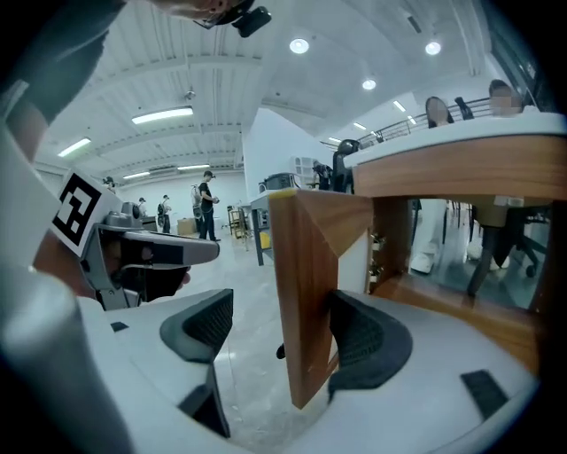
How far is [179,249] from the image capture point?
11.4cm

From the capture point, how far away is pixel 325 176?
2.976 m

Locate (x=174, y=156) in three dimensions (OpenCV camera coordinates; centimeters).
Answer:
(-356.0, -223.9, 348.9)

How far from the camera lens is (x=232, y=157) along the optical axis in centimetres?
431.2

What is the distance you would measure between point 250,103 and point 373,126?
569.8cm

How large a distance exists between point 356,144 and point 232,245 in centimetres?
260.0

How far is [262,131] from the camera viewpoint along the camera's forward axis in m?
3.106

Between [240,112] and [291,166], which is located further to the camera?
[291,166]

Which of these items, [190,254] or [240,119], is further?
[240,119]

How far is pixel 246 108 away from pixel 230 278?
2934 mm

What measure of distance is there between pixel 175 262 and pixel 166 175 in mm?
6200

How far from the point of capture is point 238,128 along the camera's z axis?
9.130ft

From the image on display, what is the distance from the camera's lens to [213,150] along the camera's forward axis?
12.532 ft

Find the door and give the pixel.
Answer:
[305, 293]

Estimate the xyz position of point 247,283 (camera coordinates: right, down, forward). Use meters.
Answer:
(-0.314, 0.560, 1.164)

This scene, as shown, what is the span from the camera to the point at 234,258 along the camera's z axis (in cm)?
183.3

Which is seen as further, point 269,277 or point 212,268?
point 212,268

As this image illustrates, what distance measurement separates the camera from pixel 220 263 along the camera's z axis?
1.687 m
